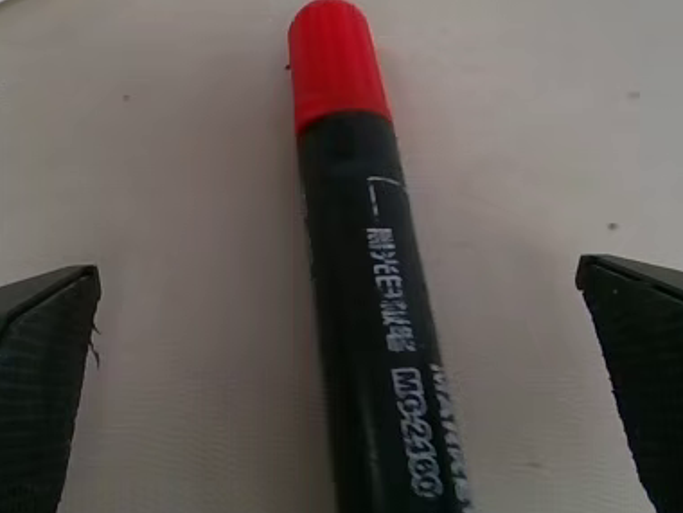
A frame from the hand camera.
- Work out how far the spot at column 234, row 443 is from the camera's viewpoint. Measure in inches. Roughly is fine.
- Approx. 4 inches
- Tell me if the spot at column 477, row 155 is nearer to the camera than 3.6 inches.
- No
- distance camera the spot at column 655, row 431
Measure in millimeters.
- Approx. 86 millimeters
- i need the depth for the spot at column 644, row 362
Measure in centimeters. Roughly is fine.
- Approx. 9 centimeters
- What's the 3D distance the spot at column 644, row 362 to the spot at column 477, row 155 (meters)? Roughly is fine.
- Approx. 0.06 meters
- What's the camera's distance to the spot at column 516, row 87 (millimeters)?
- Approx. 151 millimeters
